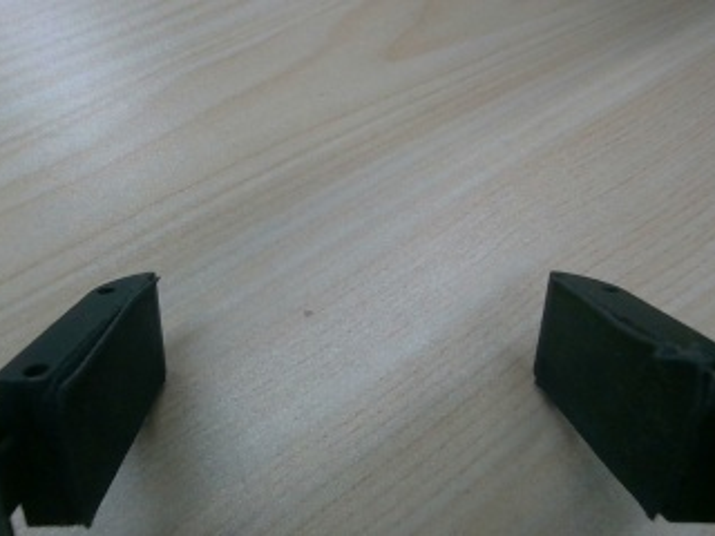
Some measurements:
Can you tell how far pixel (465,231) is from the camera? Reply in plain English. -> Approximately 4.9 inches.
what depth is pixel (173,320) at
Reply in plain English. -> The camera is 4.1 inches from pixel (173,320).
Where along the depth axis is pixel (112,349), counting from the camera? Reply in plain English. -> That's 2.7 inches.
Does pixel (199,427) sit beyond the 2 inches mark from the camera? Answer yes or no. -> Yes.
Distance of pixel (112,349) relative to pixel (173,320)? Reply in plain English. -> Roughly 1.5 inches in a straight line.
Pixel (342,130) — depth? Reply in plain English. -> Close to 5.4 inches.
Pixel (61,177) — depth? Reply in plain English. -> About 4.7 inches from the camera.
